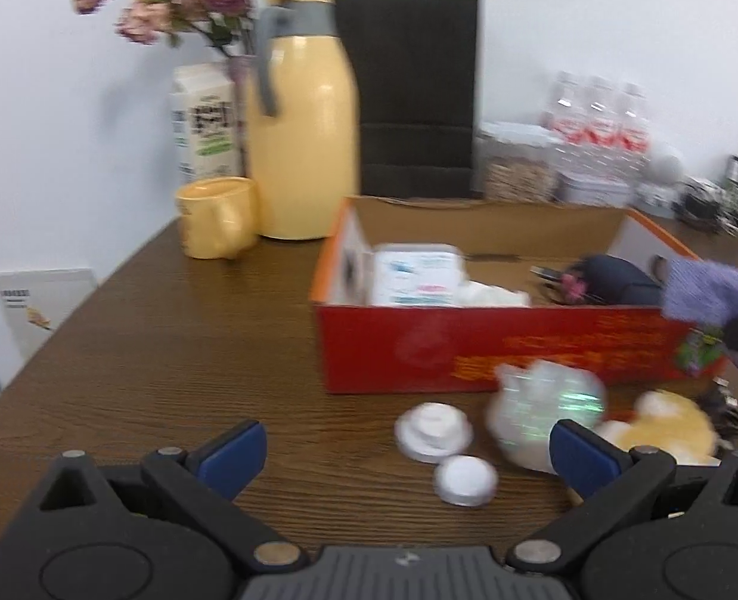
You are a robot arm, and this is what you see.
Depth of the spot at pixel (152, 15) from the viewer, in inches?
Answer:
Around 17.1 inches.
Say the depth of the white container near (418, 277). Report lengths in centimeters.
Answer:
Around 30.3 centimeters.
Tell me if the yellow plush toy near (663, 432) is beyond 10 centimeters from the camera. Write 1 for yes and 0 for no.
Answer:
1
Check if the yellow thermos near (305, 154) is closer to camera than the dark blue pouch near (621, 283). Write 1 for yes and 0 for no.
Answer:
0
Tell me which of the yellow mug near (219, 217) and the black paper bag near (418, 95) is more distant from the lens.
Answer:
The black paper bag.
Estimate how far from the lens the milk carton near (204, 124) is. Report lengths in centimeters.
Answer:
Around 55.3 centimeters.
